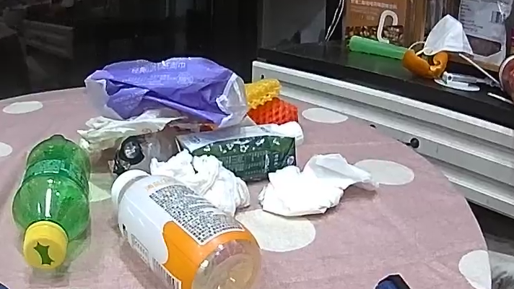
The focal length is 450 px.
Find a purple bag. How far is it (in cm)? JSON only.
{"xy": [164, 87], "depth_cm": 41.9}
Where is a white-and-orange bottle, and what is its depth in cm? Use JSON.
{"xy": [186, 243], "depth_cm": 25.5}
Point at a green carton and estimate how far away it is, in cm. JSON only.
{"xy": [244, 156], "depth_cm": 43.0}
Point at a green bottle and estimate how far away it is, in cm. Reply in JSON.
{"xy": [53, 196], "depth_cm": 31.3}
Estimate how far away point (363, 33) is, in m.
1.073
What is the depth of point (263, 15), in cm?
155.1
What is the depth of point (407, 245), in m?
0.339
